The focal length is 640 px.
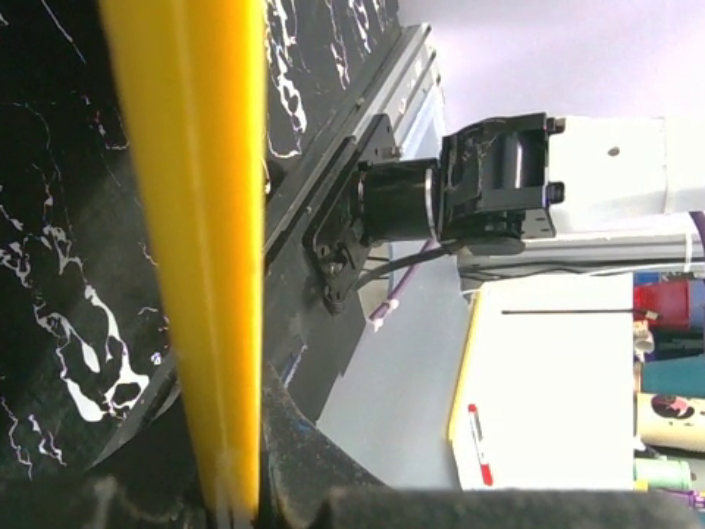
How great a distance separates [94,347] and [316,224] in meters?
0.221

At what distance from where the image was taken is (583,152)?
0.424 m

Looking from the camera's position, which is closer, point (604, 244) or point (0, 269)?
point (0, 269)

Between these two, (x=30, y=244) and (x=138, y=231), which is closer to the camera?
(x=30, y=244)

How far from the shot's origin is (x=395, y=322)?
613mm

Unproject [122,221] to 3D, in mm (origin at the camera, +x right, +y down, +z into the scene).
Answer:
(-101, -19, 270)

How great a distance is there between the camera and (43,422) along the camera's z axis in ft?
0.732

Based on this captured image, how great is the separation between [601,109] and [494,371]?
386mm

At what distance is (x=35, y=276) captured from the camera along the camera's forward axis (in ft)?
0.733

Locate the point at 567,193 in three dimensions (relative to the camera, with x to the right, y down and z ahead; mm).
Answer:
(129, -43, 420)

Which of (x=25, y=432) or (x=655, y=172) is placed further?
(x=655, y=172)

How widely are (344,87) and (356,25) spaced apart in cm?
6.7

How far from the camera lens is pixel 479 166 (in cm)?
44.3

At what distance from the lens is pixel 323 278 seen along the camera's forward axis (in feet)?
1.493

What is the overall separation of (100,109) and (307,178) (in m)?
0.202

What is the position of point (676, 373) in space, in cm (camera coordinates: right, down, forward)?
(141.6, 49.2, 305.9)

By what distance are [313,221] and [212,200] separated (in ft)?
1.325

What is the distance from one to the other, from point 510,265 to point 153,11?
0.830 meters

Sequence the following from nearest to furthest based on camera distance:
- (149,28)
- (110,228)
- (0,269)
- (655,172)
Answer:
(149,28) < (0,269) < (110,228) < (655,172)

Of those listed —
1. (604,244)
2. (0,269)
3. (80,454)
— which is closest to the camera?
(0,269)

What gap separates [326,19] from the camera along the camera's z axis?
0.487 metres

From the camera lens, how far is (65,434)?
0.232 meters

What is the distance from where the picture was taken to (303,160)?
0.441 metres
